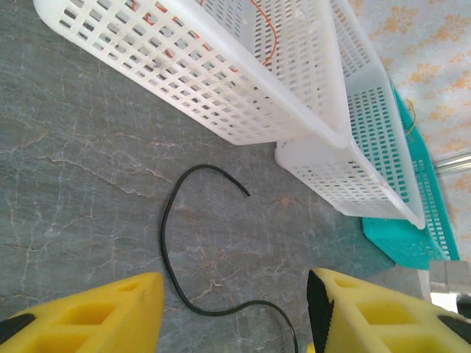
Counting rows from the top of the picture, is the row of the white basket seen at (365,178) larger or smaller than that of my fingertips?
The row number is smaller for the white basket seen at (365,178).
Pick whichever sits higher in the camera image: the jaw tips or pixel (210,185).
Pixel (210,185) is higher in the camera image.
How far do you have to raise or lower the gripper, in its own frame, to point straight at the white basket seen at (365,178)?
You'd move 2.6 inches down.
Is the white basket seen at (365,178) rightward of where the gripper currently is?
Yes.
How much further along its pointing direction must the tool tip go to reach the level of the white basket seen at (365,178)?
About 8.4 inches along the axis.
